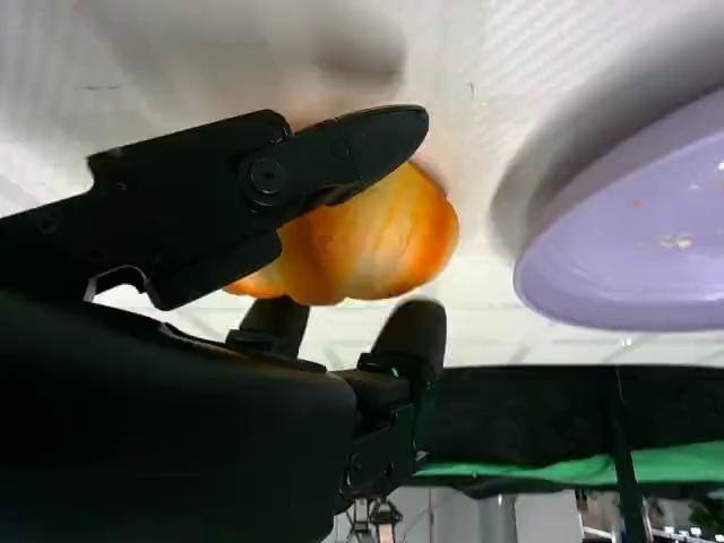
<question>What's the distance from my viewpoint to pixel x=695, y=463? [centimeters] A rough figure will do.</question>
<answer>68 centimetres</answer>
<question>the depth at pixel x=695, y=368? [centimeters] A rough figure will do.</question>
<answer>73 centimetres</answer>
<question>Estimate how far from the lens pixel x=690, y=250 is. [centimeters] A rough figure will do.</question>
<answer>21 centimetres</answer>
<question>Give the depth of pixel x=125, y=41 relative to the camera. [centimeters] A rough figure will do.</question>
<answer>12 centimetres</answer>
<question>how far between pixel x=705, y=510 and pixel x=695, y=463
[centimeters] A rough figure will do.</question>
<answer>388 centimetres</answer>
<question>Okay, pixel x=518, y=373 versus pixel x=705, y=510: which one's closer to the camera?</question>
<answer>Pixel x=518, y=373</answer>
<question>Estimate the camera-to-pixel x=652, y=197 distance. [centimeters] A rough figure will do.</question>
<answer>18 centimetres</answer>
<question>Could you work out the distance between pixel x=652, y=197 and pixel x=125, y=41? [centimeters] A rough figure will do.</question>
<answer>19 centimetres</answer>
